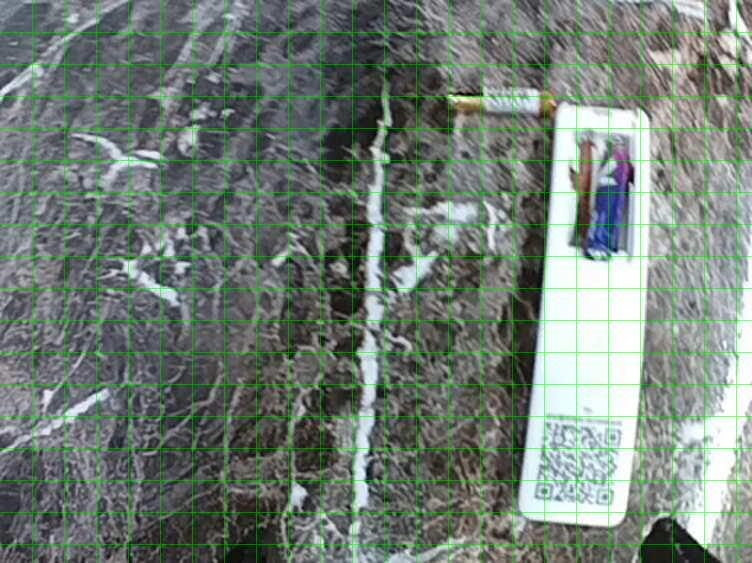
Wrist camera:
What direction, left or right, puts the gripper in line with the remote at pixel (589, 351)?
right

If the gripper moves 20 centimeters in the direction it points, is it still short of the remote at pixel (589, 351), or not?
No.

